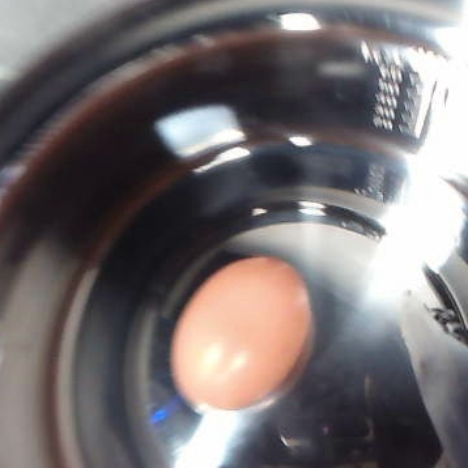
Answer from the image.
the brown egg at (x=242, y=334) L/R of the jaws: Right.
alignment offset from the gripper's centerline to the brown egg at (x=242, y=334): Right: 1.2 centimetres / down: 3.9 centimetres.
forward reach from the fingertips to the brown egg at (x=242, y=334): 5.3 centimetres.
